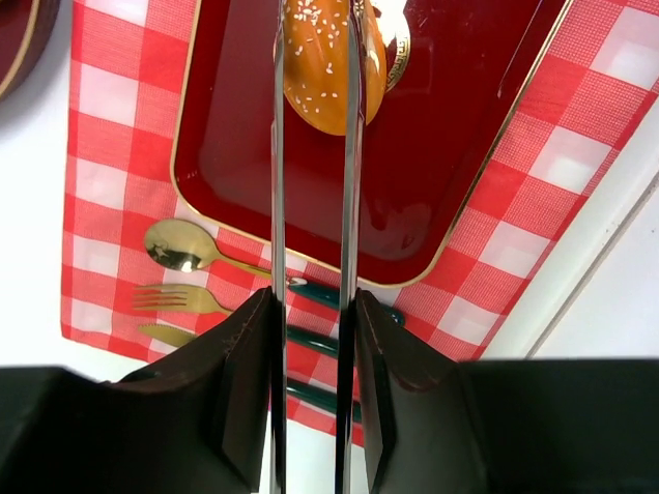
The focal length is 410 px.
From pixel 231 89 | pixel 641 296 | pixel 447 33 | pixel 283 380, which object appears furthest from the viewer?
pixel 641 296

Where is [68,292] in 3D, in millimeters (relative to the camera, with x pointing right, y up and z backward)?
(-196, -34, -304)

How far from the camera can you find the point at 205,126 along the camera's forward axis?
0.237m

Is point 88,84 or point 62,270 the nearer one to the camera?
point 88,84

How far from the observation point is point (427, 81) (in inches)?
8.26

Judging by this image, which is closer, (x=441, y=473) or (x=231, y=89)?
(x=441, y=473)

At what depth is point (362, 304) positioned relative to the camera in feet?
0.396

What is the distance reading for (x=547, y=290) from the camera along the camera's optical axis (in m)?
0.258

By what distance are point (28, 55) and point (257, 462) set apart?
0.875ft

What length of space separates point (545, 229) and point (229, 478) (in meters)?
0.217

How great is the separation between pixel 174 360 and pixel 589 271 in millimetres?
254

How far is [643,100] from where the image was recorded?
197 mm

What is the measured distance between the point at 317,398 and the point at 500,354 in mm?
140

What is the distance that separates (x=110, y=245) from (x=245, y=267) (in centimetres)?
9.6

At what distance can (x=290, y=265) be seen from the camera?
0.900 ft

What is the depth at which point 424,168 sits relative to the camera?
0.228 meters

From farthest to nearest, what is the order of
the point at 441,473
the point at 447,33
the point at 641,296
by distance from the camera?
the point at 641,296
the point at 447,33
the point at 441,473

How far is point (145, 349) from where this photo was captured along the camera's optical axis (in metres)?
0.322

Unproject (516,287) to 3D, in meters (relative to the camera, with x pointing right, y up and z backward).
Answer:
(0.116, -0.025, -0.249)

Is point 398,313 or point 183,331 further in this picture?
point 183,331

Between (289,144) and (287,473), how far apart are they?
29.4 centimetres

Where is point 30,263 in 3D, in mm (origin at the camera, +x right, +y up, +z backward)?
(-228, -13, -308)

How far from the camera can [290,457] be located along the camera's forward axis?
0.355 m
